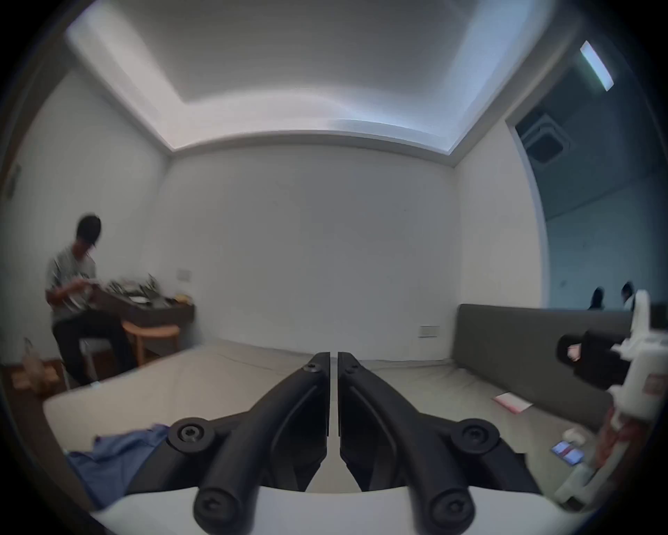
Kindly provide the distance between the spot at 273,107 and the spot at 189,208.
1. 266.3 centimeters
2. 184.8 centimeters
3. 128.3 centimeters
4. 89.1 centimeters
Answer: 3. 128.3 centimeters
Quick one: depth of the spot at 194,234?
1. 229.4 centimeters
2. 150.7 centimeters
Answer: 2. 150.7 centimeters
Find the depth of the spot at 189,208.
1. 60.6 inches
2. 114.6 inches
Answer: 1. 60.6 inches
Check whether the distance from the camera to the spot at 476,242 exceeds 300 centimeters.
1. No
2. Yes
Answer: 1. No
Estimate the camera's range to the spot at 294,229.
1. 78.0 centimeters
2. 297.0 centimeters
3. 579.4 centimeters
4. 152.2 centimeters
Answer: 4. 152.2 centimeters
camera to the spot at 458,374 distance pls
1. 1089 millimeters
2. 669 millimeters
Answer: 1. 1089 millimeters
